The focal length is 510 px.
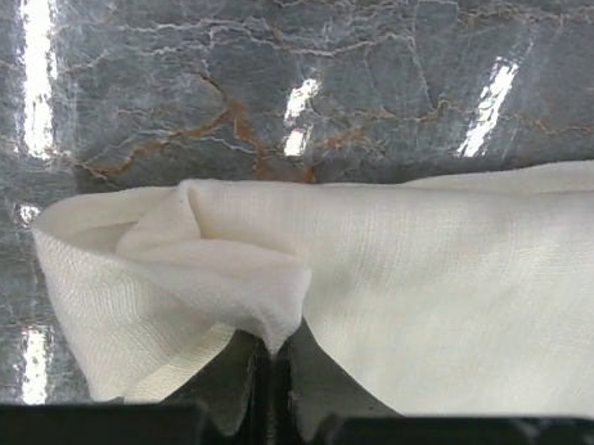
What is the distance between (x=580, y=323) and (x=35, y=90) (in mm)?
187

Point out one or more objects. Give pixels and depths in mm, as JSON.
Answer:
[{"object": "napkin", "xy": [466, 291], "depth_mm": 170}]

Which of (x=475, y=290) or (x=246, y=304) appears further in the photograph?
(x=475, y=290)

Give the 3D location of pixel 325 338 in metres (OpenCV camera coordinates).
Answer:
(0.010, 0.040, 0.171)

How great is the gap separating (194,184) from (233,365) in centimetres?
5.3

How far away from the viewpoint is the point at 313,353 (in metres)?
0.10

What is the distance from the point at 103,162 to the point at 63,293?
0.04 metres

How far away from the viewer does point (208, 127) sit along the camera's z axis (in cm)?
12.7

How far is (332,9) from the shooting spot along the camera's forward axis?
11.9cm

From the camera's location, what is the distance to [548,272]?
168 millimetres

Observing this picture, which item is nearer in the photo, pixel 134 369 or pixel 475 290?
pixel 134 369

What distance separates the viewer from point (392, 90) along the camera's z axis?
0.429ft

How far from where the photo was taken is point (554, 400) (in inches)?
7.83

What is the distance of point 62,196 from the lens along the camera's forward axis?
128 millimetres

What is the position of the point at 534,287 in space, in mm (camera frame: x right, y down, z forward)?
(80, 22, 171)

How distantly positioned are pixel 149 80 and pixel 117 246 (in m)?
0.04

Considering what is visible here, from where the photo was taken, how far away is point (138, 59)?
0.12 m

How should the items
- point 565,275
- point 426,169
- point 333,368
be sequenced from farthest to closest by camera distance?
point 565,275
point 426,169
point 333,368
